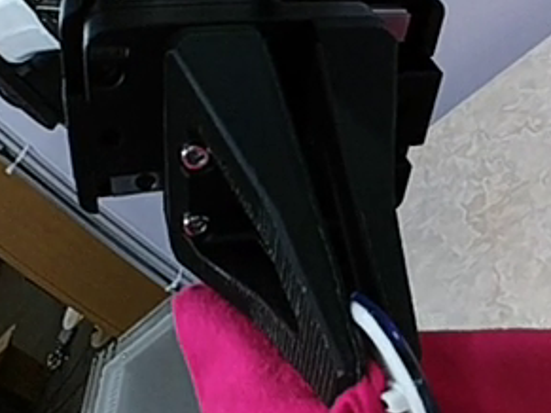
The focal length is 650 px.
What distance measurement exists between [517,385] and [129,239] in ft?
2.780

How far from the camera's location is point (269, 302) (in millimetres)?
135

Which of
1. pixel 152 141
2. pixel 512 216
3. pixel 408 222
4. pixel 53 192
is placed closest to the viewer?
pixel 152 141

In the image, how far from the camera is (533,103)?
64.8 cm

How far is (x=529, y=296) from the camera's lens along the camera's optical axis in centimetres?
49.4

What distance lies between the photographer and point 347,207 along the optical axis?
12.3 cm

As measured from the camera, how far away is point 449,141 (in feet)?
2.373

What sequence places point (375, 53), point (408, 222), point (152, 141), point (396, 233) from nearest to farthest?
point (396, 233) → point (375, 53) → point (152, 141) → point (408, 222)

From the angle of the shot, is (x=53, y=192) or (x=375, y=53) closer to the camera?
(x=375, y=53)

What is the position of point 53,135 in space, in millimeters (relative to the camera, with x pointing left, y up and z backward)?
(298, 91, -830)

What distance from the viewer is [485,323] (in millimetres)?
513

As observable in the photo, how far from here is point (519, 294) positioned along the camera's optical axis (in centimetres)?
50.3

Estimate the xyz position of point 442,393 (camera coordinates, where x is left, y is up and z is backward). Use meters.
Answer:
(-0.033, -0.038, -0.123)

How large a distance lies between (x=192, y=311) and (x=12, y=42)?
0.343m

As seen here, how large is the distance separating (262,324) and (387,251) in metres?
0.036

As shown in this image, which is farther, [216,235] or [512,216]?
[512,216]

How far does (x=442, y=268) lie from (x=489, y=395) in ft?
1.602

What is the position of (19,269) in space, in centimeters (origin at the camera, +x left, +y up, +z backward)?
(73.6, -18.1, -175.6)

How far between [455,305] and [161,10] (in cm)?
46.9

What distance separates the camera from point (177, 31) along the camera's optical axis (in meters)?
0.139

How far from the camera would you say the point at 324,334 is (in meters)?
0.110

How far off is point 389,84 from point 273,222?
42mm

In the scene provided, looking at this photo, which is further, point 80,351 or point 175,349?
point 80,351
